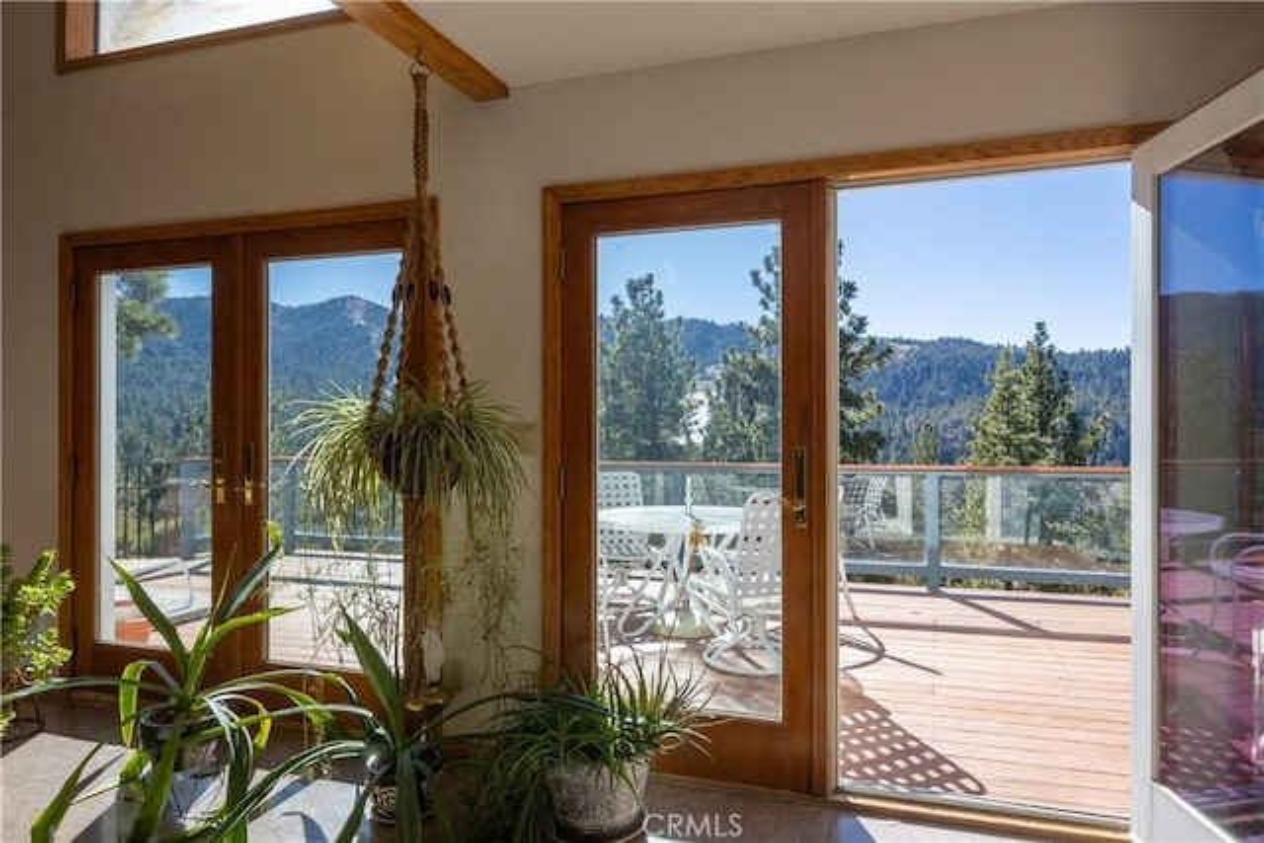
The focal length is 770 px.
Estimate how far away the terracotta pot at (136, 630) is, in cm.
370.5
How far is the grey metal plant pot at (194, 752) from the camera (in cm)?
217.2
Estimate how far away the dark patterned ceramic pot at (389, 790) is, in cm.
253.7
